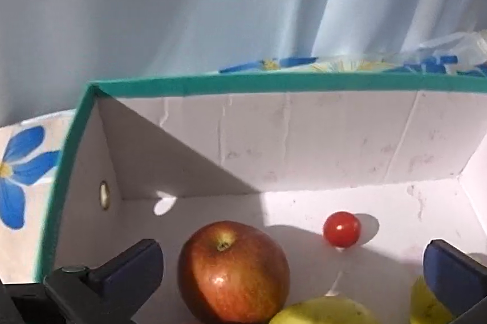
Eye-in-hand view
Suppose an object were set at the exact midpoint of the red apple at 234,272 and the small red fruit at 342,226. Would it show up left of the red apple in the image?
no

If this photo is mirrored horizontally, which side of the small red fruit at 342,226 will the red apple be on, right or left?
right

